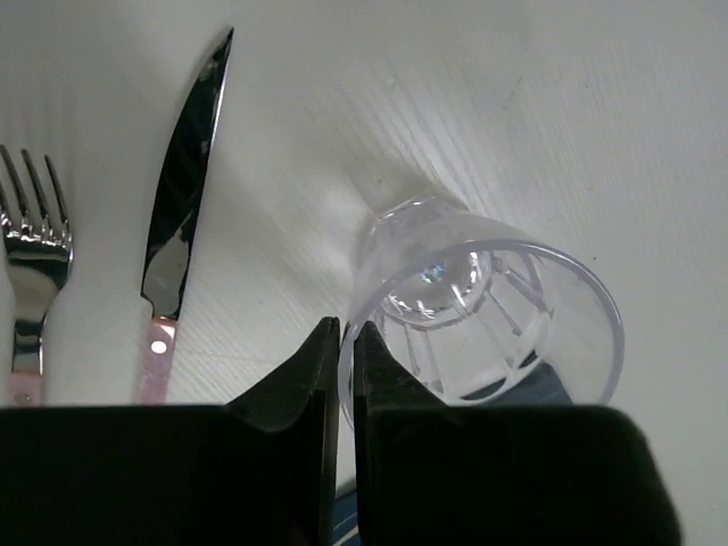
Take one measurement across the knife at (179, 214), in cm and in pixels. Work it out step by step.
Real size ≈ 1.8 cm
Edges: (152, 209), (197, 218)
Size in the image = √((197 - 152)² + (218 - 209)²) = 46 px
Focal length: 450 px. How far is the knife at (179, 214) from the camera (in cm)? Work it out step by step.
Distance = focal length · real size / size in the image = 450 · 1.8 / 46 = 17.6 cm
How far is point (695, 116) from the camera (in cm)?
21.1
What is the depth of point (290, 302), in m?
0.207
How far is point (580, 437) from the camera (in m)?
0.032
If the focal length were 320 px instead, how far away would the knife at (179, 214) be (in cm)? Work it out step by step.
Distance = focal length · real size / size in the image = 320 · 1.8 / 46 = 12.5 cm
